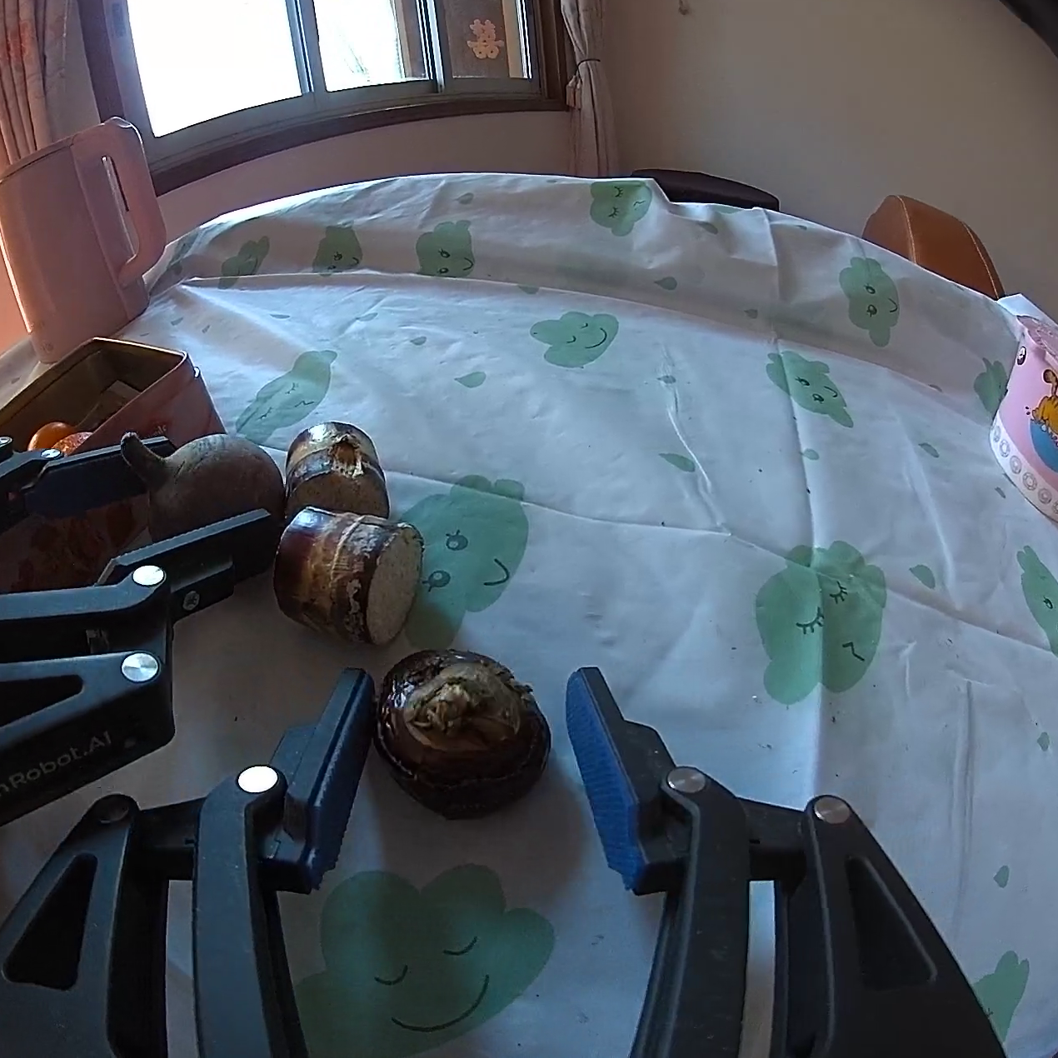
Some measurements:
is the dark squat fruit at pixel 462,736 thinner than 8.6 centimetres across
Yes
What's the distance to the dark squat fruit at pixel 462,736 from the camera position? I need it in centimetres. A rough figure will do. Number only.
10
